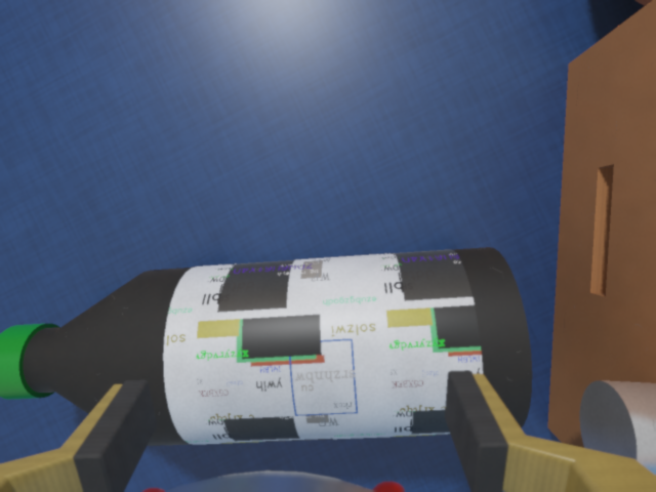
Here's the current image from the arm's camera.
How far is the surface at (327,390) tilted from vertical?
80°.

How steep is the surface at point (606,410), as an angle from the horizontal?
90°.

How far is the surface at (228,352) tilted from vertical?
76°.

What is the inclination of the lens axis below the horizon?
85°.

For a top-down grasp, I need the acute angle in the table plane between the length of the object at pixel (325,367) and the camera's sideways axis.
4°.

